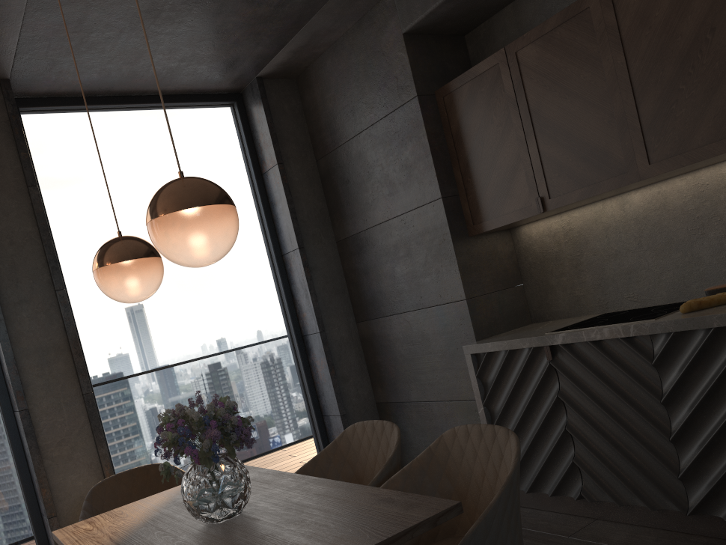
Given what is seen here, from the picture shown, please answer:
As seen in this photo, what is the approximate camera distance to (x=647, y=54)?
2878 mm

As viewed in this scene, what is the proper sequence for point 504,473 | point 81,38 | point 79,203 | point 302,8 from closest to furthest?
point 504,473
point 81,38
point 302,8
point 79,203

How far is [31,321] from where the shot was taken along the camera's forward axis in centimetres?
364

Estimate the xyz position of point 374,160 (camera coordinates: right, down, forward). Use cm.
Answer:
(7, -71, 429)

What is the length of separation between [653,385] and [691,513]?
22.1 inches

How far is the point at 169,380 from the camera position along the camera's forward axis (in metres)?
4.26

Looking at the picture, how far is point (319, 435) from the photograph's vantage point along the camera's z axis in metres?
4.73

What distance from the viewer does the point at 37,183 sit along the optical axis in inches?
158

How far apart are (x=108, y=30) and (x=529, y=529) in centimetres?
336

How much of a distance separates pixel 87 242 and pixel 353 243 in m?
1.72

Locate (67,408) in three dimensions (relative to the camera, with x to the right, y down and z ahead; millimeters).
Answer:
(-1652, 760, 3655)

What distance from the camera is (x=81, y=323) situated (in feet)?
13.2

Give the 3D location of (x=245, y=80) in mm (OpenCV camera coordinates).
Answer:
(-804, -1311, 4688)

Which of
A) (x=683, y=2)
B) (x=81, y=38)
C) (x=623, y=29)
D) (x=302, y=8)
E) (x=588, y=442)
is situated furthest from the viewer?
(x=302, y=8)

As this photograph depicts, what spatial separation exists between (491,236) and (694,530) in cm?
193

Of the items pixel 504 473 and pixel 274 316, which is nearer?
pixel 504 473

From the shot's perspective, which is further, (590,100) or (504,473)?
(590,100)

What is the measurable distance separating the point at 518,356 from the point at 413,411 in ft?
3.88

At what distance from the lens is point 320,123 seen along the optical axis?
4.72m

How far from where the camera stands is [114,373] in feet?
13.4

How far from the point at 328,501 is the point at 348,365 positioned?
2778 mm

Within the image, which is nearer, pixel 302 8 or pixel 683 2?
pixel 683 2

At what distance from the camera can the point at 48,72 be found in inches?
151
